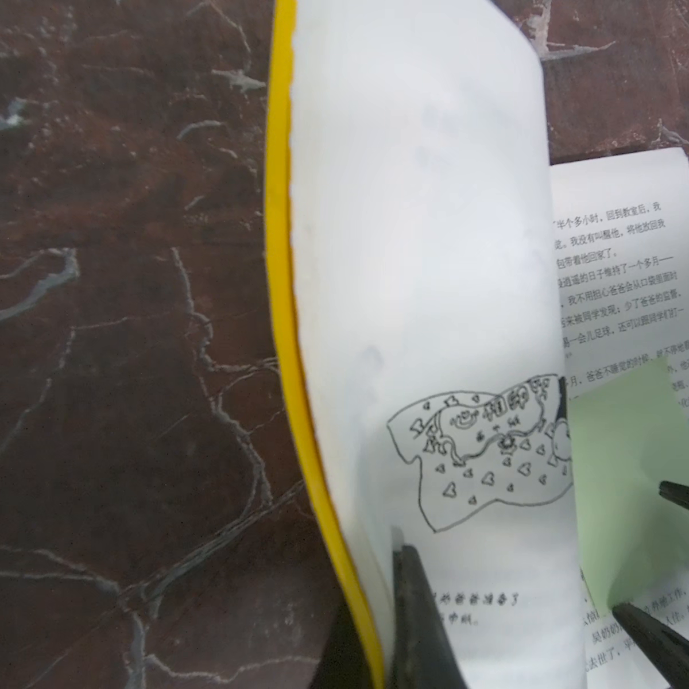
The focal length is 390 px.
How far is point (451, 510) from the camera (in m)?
0.099
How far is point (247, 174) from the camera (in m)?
0.150
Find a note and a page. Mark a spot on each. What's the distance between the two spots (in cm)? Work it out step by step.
Note: pixel (635, 446), depth ≈ 16.4 cm
Page: pixel (635, 276), depth ≈ 17.2 cm
Offset in the image plane ≈ 6.9 cm
Depth offset = 17.2 - 16.4 = 0.8 cm
Total distance = sqrt(offset in the image plane^2 + depth offset^2) = sqrt(6.9^2 + 0.8^2) = 6.9 cm
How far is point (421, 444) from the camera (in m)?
0.095
